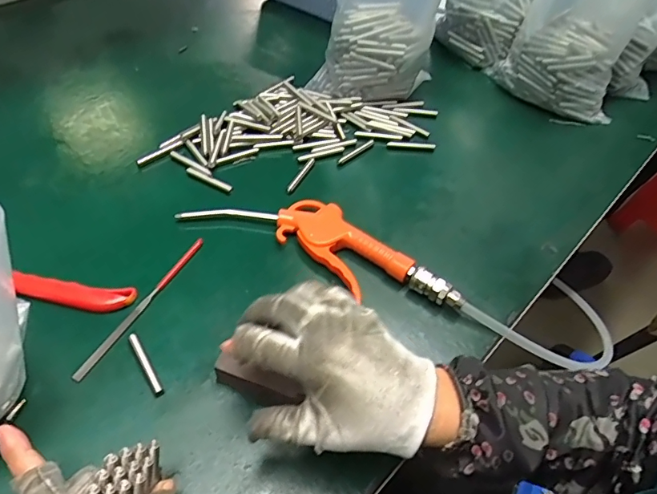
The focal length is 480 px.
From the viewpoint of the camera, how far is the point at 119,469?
28.9 cm

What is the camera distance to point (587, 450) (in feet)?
0.981

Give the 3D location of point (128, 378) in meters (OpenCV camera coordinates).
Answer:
(-0.157, 0.103, 0.375)

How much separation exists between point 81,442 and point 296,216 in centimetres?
25.8

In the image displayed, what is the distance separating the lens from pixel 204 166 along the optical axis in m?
0.528

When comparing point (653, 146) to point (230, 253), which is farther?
point (653, 146)

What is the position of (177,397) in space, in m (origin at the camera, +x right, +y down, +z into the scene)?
(-0.116, 0.115, 0.367)

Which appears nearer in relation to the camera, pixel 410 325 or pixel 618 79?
pixel 410 325

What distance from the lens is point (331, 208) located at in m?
0.482

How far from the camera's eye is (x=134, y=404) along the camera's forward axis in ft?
1.186

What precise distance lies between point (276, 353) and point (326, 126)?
1.215ft

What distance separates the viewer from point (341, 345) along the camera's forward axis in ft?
0.940

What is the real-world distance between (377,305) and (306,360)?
0.165 metres

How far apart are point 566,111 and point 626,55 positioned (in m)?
0.134

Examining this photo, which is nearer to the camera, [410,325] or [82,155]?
[410,325]

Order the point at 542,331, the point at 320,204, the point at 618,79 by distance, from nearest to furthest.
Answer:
the point at 320,204 → the point at 618,79 → the point at 542,331

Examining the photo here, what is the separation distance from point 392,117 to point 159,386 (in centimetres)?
43.3

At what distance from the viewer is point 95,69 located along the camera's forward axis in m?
0.670

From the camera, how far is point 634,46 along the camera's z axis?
0.662m

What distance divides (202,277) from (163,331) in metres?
0.062

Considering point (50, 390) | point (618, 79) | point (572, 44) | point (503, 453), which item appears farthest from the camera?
point (618, 79)

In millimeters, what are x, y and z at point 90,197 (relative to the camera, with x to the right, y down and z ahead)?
(-255, -53, 510)

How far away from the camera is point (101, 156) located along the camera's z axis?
0.539 meters
